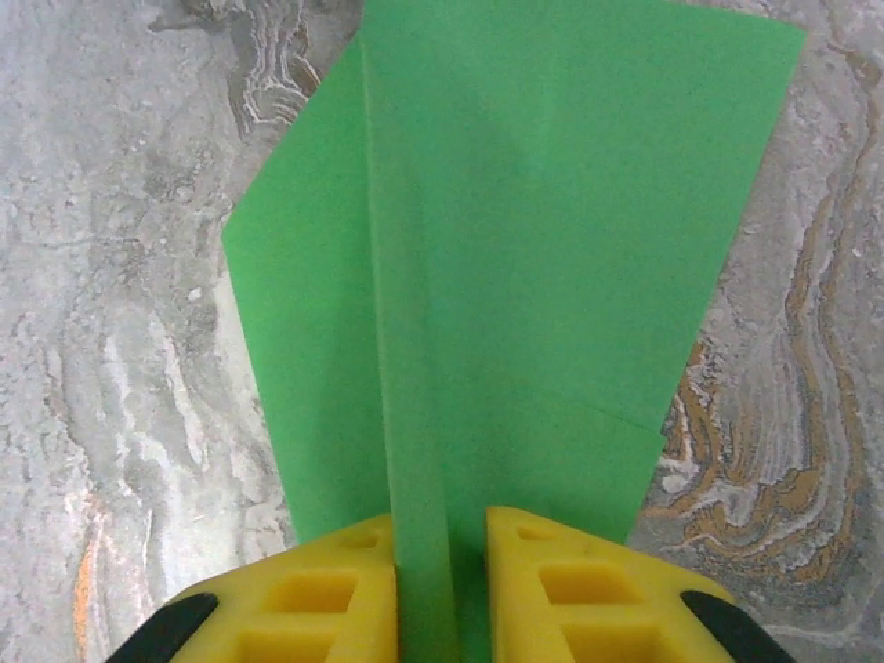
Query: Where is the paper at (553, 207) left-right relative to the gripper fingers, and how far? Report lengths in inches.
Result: right 0.9 in
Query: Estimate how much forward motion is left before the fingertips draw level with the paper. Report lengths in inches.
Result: 1.7 in
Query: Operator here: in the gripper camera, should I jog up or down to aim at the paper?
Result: up
